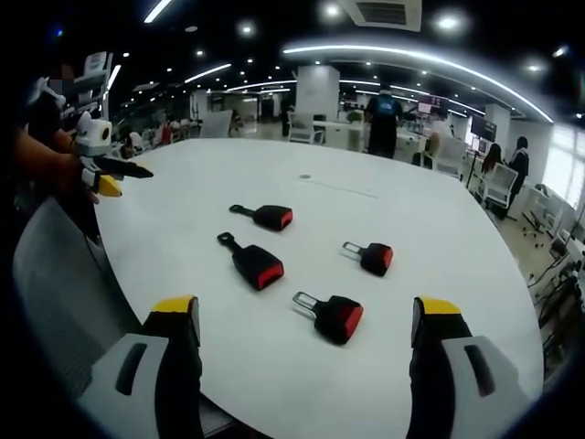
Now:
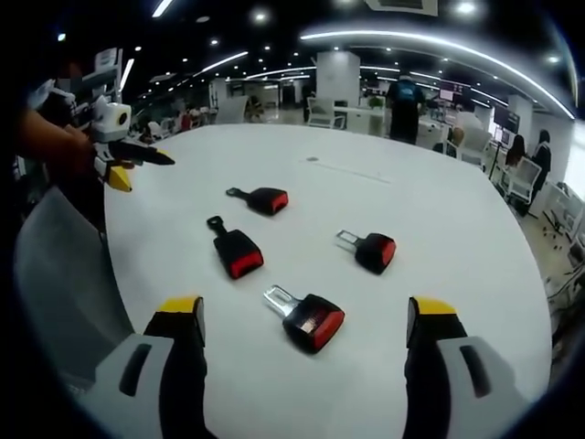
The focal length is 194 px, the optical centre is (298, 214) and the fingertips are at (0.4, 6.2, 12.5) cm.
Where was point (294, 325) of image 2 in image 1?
[324, 322]
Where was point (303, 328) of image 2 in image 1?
[333, 324]
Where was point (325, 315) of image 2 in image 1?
[350, 311]
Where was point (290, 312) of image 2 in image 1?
[318, 312]
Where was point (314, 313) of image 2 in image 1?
[340, 310]
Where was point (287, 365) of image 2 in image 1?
[321, 357]
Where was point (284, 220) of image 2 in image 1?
[291, 235]
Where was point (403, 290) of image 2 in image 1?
[403, 288]
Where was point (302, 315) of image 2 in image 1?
[329, 313]
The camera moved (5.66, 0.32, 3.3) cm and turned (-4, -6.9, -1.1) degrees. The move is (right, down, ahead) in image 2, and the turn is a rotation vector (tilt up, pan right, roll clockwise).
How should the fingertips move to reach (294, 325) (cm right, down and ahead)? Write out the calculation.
Match in image 1: (324, 322)
Lens distortion: too large to triangulate
Estimated depth ≈ 16.2 cm
Right of the camera ≈ -0.4 cm
Down from the camera ≈ 10.5 cm
Offset = (right, down, depth) − fingertips = (-0.4, 10.5, 16.2) − (0.4, 6.2, 12.5) = (-0.8, 4.3, 3.7) cm
If I closed now, would that point be between the fingertips? no
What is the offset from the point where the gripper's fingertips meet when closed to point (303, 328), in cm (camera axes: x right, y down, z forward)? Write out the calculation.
Match in image 1: (333, 324)
Lens distortion: too large to triangulate
Estimated depth ≈ 15.6 cm
Right of the camera ≈ 0.5 cm
Down from the camera ≈ 10.5 cm
Offset = (right, down, depth) − fingertips = (0.5, 10.5, 15.6) − (0.4, 6.2, 12.5) = (0.1, 4.3, 3.1) cm
If I closed now, would that point be between the fingertips? no
